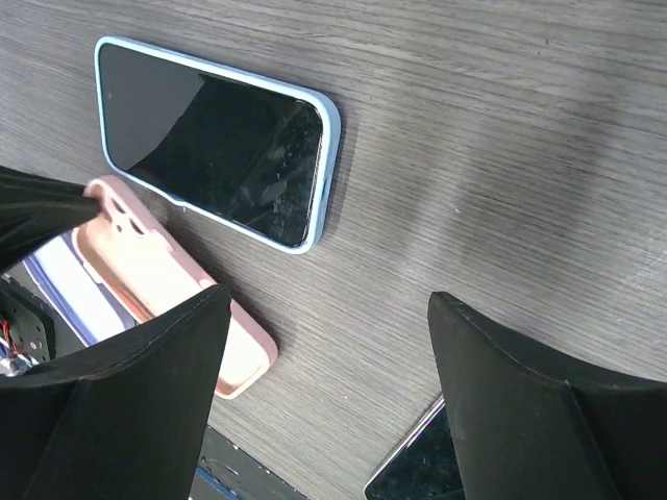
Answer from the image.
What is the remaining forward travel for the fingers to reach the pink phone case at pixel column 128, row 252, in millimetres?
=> about 87 millimetres
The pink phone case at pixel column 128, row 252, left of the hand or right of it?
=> left
